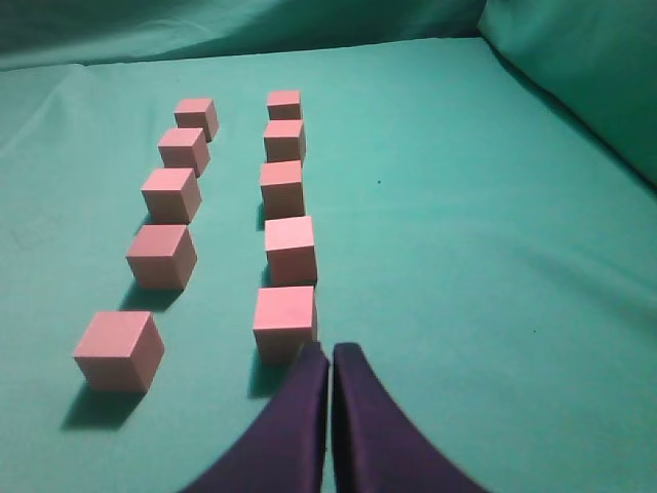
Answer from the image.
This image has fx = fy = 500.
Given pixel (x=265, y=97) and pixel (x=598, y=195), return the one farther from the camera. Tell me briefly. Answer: Probably pixel (x=265, y=97).
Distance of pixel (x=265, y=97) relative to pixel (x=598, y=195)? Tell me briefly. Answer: 13.3 inches or so.
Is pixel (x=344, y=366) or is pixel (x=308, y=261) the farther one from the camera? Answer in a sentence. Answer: Pixel (x=308, y=261) is further away.
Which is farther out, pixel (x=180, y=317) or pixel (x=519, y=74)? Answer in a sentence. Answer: Pixel (x=519, y=74) is the more distant one.
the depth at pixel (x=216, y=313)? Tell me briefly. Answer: Somewhere near 11.6 inches.
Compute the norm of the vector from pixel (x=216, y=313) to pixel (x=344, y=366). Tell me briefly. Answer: 8.2 inches or so.
